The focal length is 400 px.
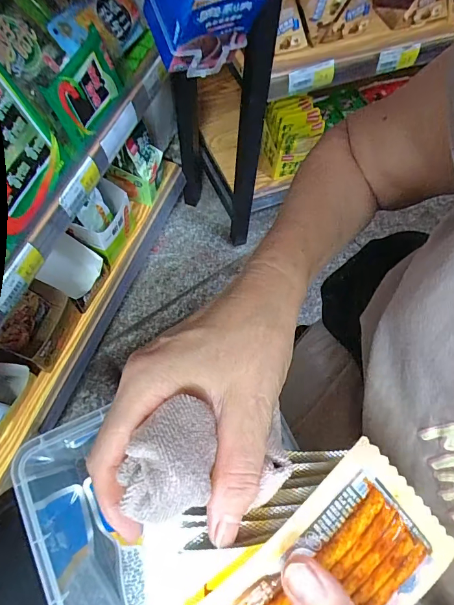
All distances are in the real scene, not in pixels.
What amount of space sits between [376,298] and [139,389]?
201 mm

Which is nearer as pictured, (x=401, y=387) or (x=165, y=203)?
(x=401, y=387)

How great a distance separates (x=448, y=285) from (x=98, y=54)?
526mm

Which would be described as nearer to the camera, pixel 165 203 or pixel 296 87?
pixel 296 87

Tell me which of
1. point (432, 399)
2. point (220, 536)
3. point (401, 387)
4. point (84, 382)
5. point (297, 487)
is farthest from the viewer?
point (84, 382)

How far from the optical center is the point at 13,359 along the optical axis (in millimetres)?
596

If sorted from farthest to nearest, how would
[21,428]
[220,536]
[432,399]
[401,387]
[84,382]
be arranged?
1. [84,382]
2. [21,428]
3. [401,387]
4. [432,399]
5. [220,536]

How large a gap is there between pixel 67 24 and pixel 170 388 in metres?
0.56

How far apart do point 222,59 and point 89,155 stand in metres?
0.21

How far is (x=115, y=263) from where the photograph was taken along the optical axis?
0.77 meters

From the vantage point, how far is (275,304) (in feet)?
0.65

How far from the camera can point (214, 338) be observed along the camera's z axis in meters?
0.19

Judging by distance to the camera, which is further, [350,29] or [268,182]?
[268,182]

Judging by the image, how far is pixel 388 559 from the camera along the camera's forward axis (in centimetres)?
16.9

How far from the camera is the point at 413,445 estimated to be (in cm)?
23.1

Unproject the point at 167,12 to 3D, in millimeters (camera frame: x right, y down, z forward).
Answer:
(-65, -317, 435)

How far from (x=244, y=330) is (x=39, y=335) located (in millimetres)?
612

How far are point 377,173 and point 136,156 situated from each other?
1.839 feet

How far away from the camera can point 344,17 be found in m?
0.61

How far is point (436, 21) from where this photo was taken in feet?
2.16

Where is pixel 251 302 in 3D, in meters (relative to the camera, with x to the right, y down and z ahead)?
(0.012, 0.000, 0.195)

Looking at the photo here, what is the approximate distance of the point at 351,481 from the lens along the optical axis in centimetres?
17.7

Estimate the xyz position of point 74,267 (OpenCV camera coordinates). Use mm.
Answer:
(-301, -70, 787)
